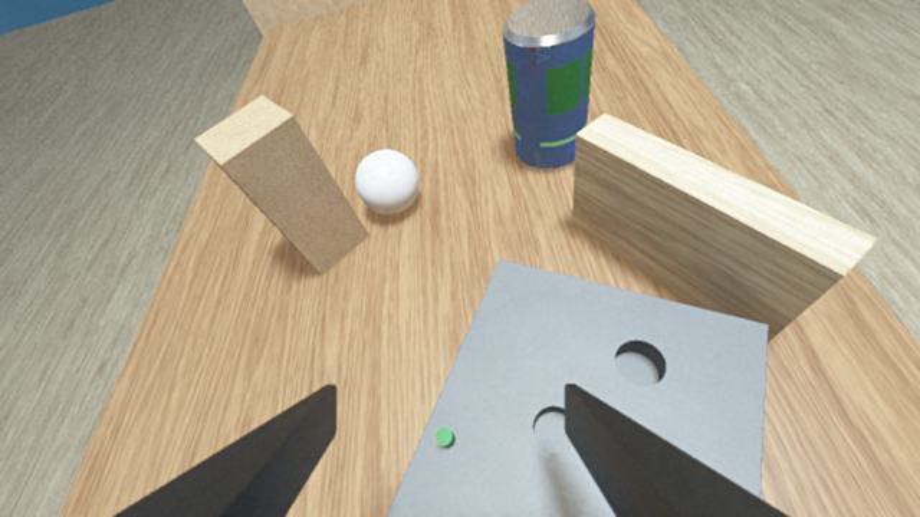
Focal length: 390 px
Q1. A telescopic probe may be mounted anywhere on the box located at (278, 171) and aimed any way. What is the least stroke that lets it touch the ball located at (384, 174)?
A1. 14 mm

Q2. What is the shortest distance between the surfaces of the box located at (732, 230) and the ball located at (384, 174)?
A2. 136 mm

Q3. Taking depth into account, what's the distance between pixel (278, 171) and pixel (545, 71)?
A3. 201 mm

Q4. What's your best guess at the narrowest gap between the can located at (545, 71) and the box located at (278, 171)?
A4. 158 mm

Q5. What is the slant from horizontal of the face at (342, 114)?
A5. 0°

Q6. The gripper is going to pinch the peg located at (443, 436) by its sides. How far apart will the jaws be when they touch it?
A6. 9 mm

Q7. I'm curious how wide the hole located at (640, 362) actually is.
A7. 25 mm

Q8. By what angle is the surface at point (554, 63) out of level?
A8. 90°

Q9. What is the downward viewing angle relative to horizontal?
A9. 54°

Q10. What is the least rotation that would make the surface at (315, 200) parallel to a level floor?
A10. 90°

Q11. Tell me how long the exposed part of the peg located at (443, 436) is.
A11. 9 mm

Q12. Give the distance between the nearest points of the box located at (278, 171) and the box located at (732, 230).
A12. 180 mm

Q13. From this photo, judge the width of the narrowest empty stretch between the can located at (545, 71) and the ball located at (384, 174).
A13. 95 mm

